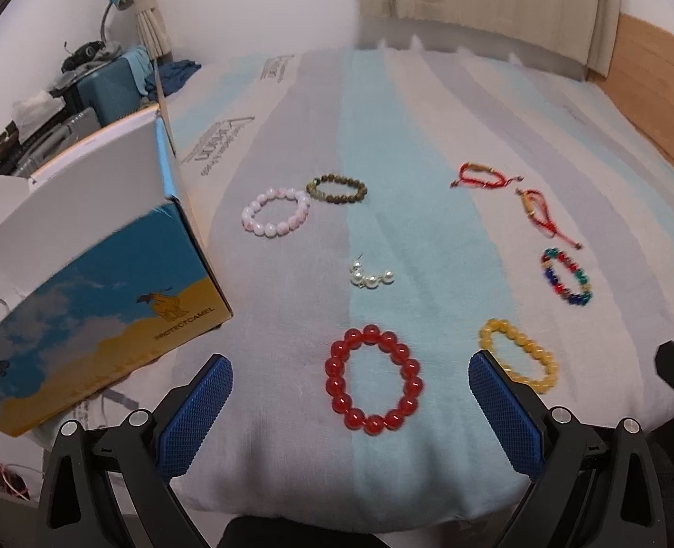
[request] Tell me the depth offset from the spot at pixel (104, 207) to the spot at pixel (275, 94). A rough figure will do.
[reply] It's 36 cm farther away.
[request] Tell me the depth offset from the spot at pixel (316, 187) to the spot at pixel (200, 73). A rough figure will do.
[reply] It's 54 cm farther away.
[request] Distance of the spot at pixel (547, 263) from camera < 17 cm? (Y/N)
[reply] N
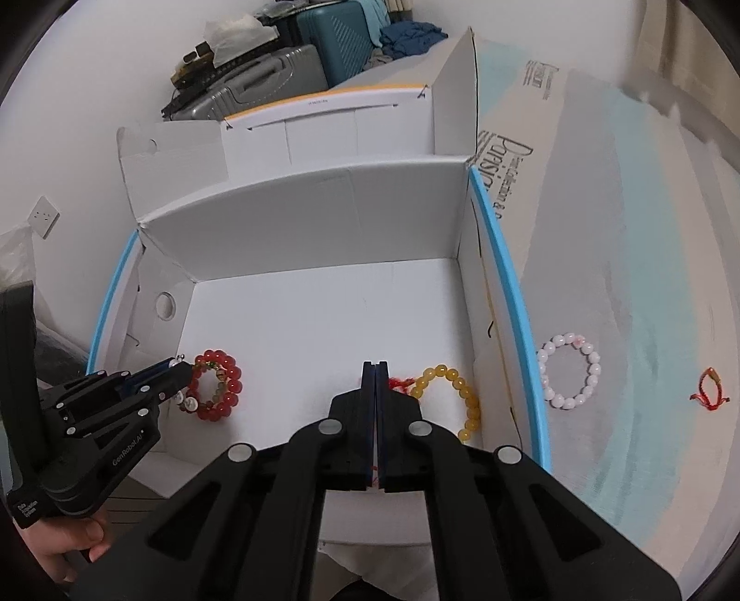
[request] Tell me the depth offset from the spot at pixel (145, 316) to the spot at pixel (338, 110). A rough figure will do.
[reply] It's 12 cm farther away.
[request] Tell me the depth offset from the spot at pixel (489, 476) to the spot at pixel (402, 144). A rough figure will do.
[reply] It's 31 cm farther away.
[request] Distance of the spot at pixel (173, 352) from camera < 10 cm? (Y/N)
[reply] N
